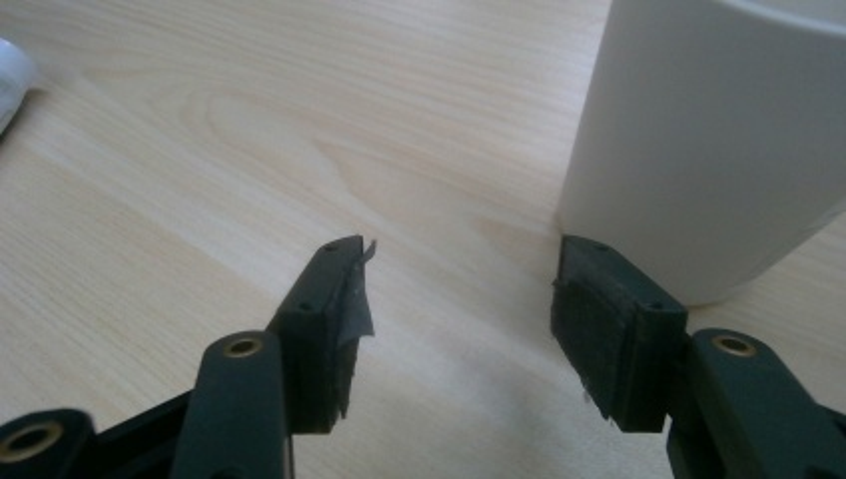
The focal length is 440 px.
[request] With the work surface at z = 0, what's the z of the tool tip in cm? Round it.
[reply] 4 centimeters
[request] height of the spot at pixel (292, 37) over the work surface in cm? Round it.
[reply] 0 centimeters
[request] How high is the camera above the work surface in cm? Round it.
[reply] 14 centimeters
